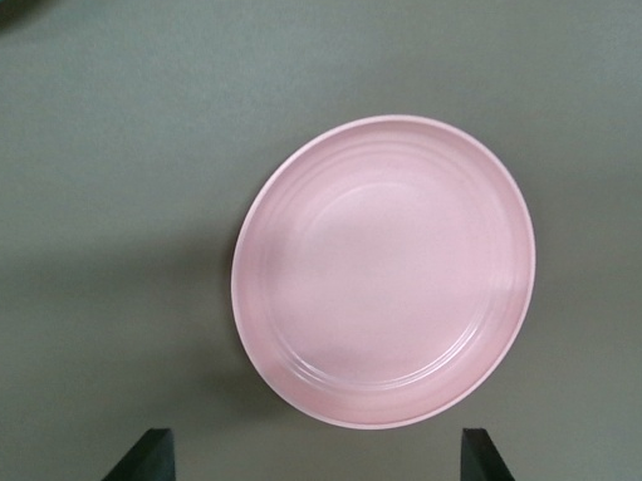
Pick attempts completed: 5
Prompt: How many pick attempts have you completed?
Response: 5 pick attempts

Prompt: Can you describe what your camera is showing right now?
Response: A pink plate sits on a plain grey-green surface, with the dark tips of my gripper showing at the bottom edge.

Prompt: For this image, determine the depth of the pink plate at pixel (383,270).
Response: The pink plate at pixel (383,270) sits about 31.7 cm away.

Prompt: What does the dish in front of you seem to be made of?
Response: Probably plastic

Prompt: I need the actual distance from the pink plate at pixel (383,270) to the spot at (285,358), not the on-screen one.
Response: approx 8.4 cm

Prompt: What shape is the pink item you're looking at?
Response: Round

